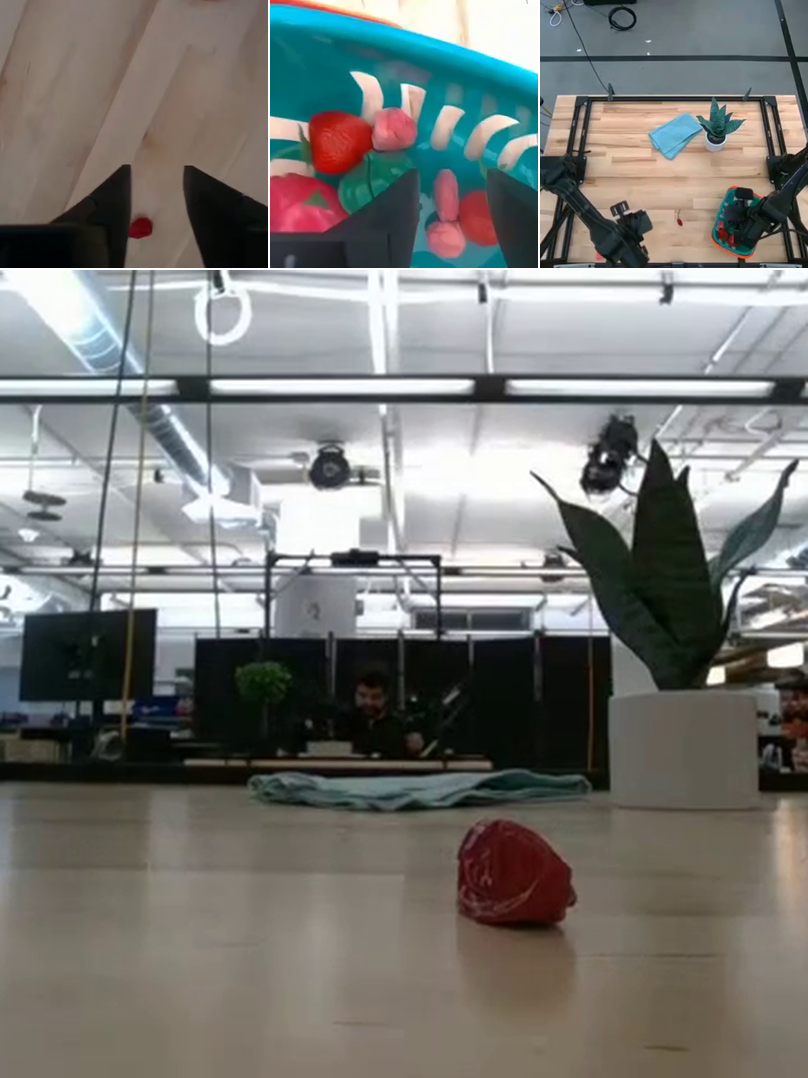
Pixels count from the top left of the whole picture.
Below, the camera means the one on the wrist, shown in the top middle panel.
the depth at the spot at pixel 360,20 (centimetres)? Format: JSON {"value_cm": 8.6}
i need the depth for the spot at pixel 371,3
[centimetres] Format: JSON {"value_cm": 18.8}
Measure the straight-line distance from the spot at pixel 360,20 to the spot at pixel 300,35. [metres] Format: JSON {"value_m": 0.027}
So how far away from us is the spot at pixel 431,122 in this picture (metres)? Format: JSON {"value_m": 0.185}
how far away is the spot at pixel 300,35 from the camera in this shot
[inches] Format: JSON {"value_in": 3.9}
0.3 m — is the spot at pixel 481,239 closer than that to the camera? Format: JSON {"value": true}
